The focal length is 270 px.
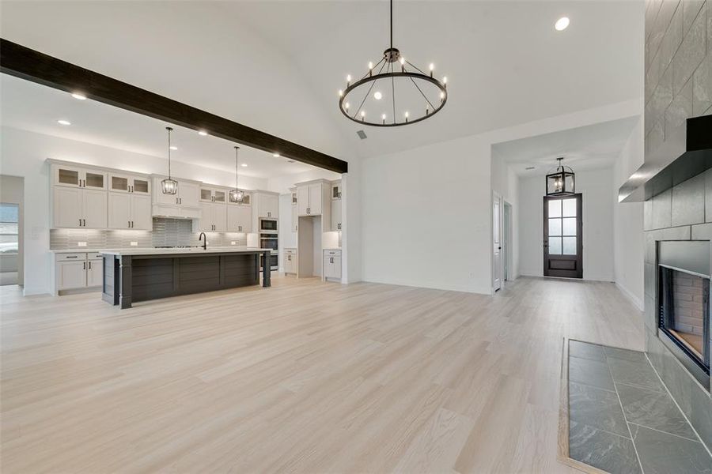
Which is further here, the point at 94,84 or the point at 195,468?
the point at 94,84

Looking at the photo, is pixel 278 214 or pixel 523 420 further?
pixel 278 214

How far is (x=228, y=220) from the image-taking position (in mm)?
8477

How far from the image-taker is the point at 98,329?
335 cm

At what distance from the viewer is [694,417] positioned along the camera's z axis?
5.21 feet

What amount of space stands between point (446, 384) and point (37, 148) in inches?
333

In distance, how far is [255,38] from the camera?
171 inches

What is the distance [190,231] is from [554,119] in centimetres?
905

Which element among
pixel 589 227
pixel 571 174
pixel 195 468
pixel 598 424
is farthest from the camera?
pixel 589 227

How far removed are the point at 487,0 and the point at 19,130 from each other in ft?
28.2

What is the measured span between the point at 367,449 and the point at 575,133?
19.6 feet

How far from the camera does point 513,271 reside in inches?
298

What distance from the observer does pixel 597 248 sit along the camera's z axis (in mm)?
7457

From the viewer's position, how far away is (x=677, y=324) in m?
2.10

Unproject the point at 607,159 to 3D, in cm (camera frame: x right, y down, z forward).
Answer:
(592, -184, 645)

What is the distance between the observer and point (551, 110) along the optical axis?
4.71 metres

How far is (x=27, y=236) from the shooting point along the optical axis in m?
5.34

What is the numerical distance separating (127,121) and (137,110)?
196 centimetres

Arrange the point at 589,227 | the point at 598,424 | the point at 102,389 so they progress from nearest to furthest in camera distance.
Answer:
the point at 598,424 → the point at 102,389 → the point at 589,227

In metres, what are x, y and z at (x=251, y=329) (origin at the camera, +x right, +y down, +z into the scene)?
(-1.28, 1.13, 3.35)

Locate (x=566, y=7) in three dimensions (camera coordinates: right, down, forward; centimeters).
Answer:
(262, -285, 340)

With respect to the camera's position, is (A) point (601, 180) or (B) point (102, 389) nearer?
(B) point (102, 389)

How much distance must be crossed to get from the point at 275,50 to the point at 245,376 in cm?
506
